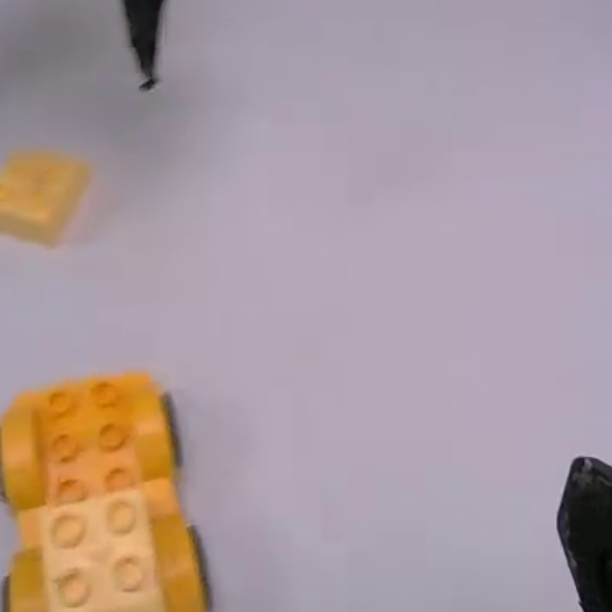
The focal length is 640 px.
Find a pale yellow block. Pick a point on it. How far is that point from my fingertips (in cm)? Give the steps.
Where the fingertips would meet: pixel (249, 498), depth ≈ 9.5 cm
Pale yellow block: pixel (35, 195), depth ≈ 27.7 cm
Forward = object depth - fingertip depth = 27.7 - 9.5 = 18.2 cm
Right of the fingertips ≈ -9.2 cm
Down from the fingertips ≈ -6.5 cm
Distance = √(forward² + right² + down²) = √(18.2² + (-9.2)² + (-6.5)²) = 21.4 cm
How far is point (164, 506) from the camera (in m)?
0.21
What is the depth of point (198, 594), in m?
0.19
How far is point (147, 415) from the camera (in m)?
0.21
